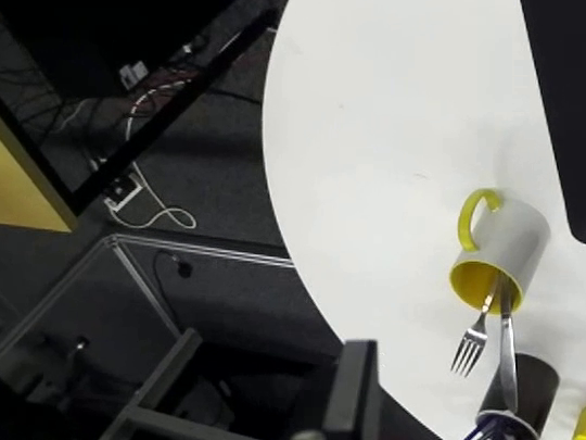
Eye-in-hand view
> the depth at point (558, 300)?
Around 0.84 meters
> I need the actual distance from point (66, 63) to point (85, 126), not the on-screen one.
Around 1.03 meters
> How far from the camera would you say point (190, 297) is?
Around 3.04 meters
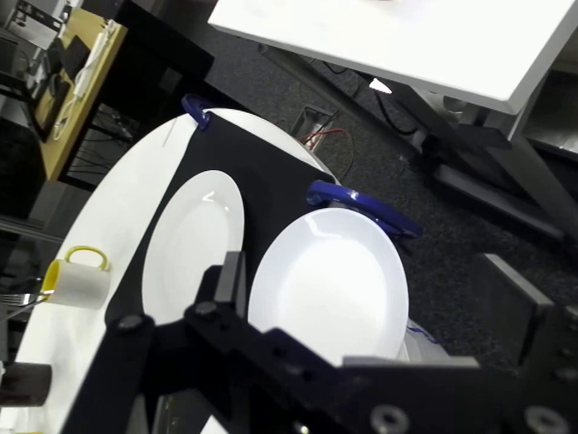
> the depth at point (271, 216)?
Around 0.50 meters
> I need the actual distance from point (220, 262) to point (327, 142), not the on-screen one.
Around 1.13 meters
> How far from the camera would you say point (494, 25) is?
Around 0.35 meters
